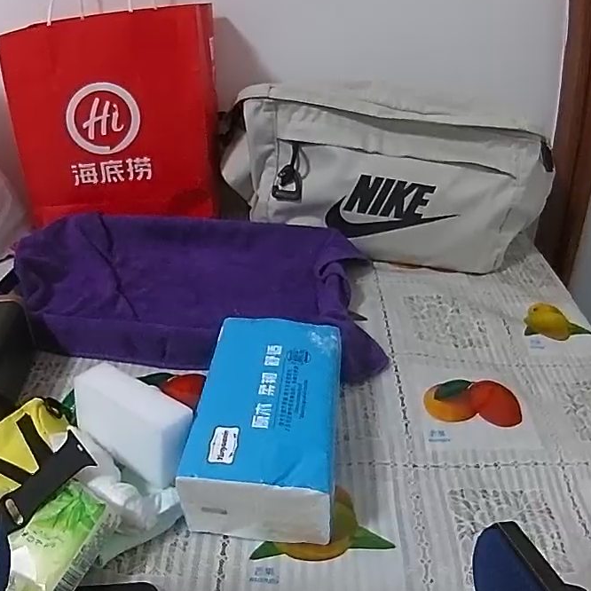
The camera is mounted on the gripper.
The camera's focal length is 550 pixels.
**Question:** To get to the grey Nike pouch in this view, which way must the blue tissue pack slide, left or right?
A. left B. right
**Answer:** B.

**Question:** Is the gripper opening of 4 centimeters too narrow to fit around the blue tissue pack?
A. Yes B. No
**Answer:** A.

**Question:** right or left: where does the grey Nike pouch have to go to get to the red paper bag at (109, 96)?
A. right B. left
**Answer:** B.

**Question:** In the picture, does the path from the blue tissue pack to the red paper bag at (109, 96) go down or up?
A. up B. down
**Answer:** A.

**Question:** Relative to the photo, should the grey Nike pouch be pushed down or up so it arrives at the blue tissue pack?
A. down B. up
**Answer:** A.

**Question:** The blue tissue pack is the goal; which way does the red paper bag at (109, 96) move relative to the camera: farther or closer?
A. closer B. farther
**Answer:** A.

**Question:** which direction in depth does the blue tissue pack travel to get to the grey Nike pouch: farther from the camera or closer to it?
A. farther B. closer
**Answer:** A.

